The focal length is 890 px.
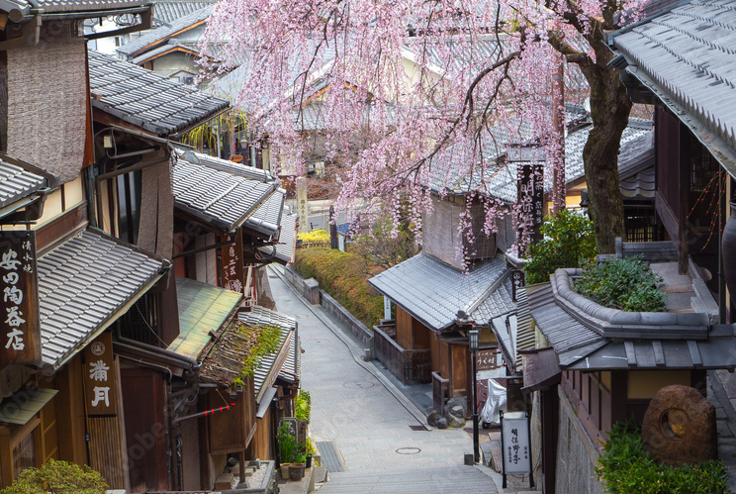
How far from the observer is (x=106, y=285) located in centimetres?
1079

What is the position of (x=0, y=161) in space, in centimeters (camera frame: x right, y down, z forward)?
(-324, -75, 802)

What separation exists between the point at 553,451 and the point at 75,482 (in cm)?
721

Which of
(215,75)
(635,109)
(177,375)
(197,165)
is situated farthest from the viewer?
(635,109)

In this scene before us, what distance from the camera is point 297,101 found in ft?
50.8

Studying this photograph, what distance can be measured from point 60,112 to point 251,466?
32.5 ft

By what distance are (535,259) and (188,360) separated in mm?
5248

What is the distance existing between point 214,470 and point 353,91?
756 cm

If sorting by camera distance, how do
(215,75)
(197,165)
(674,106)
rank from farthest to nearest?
1. (197,165)
2. (215,75)
3. (674,106)

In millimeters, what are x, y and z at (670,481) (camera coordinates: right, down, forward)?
(2353, 1826, 6758)

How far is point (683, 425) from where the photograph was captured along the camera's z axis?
23.2 ft

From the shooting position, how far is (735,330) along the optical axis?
761cm

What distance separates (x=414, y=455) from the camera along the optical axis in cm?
2424

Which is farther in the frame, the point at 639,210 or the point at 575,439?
the point at 639,210

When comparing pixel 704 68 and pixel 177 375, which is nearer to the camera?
pixel 704 68

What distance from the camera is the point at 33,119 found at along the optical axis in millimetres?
9717

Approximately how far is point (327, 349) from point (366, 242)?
188 inches

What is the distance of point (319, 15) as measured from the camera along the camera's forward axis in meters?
12.6

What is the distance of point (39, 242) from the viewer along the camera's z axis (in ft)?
35.2

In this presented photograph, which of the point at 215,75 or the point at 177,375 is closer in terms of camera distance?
the point at 177,375

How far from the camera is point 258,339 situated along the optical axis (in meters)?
16.9

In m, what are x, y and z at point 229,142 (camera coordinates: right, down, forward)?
(-6.24, -4.71, 40.35)

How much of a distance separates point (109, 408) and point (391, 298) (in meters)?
19.1
